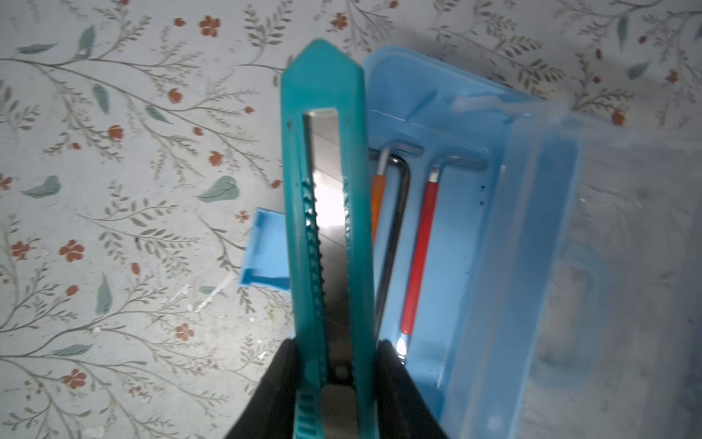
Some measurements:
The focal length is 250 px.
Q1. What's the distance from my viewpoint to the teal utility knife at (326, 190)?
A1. 7.7 cm

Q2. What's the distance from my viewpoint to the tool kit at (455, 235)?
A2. 22.7 cm

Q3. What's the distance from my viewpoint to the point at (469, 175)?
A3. 22.8 cm

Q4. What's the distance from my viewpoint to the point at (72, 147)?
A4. 19.3 cm

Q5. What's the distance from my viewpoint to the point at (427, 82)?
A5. 16.2 cm

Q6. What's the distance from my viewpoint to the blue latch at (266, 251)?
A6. 15.9 cm

